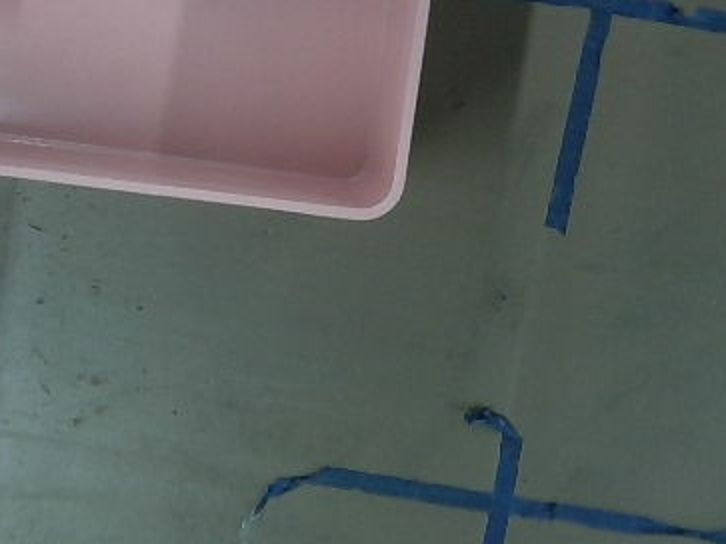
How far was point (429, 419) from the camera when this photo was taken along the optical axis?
0.441 meters

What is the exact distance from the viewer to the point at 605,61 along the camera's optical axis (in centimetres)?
41.9

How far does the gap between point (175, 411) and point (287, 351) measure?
61 mm

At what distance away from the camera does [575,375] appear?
1.442 feet

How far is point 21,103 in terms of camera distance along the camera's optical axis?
415 mm

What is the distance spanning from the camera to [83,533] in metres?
0.446

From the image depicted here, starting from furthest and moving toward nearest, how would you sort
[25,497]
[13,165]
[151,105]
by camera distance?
[25,497], [151,105], [13,165]

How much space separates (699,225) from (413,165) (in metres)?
0.135

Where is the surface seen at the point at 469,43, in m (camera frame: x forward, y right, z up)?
(0.417, 0.047, 0.103)

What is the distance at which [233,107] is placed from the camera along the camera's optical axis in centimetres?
41.7

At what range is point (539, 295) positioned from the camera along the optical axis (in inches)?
17.08

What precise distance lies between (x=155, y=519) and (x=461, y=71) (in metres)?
0.257

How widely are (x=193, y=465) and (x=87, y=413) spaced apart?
0.184 ft

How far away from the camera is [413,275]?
43.1cm

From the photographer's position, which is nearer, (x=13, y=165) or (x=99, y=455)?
(x=13, y=165)

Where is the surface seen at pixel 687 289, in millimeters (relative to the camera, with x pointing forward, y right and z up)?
(435, 151, -8)

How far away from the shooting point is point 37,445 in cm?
43.9

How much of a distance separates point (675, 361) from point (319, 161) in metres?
0.192

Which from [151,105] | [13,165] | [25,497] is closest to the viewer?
[13,165]

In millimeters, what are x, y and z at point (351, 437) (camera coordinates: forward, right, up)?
(442, -6, -79)

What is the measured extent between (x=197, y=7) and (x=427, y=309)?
172 mm

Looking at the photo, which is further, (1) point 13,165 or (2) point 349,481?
(2) point 349,481

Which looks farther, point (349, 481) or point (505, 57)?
point (349, 481)
